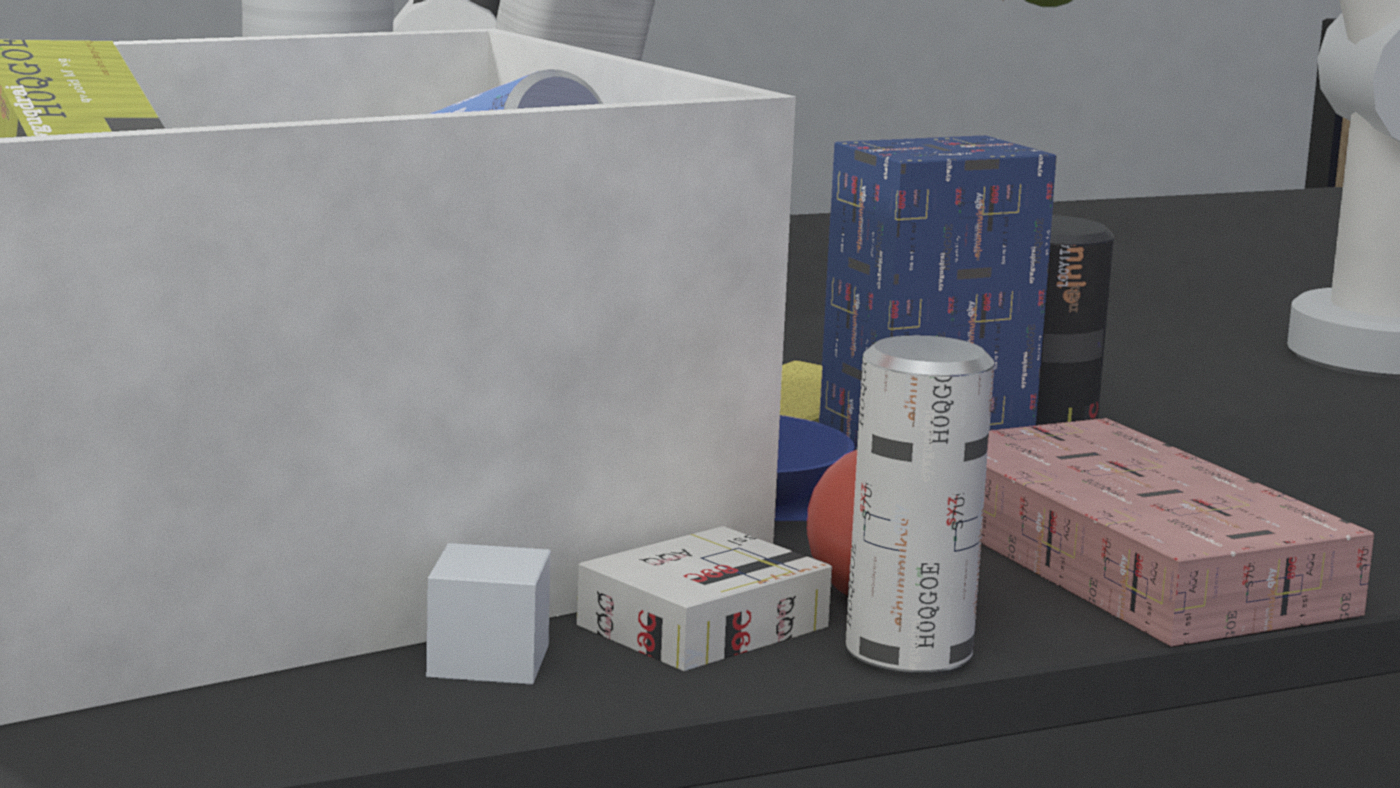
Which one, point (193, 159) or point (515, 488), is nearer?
point (193, 159)

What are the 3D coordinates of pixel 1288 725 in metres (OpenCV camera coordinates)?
(0.667, 0.376, 2.729)

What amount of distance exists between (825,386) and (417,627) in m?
0.334

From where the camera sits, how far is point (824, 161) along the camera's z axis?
4679mm

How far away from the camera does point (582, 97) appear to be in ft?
3.484

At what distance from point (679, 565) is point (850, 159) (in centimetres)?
28.5

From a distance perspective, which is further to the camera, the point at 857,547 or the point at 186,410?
the point at 857,547

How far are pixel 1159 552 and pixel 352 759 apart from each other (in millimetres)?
364

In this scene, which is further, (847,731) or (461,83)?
(461,83)

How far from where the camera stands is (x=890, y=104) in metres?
4.611

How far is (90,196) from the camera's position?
87.7cm

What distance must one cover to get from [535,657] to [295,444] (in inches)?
5.06

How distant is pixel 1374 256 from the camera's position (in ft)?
5.013

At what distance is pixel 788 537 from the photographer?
1.163 meters

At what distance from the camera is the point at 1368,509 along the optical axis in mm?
1247

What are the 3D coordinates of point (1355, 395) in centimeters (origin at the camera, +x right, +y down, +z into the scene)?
(40.2, 0.1, 147.6)

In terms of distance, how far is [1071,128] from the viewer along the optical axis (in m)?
4.512

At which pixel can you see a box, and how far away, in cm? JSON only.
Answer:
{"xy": [1166, 534], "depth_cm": 105.9}
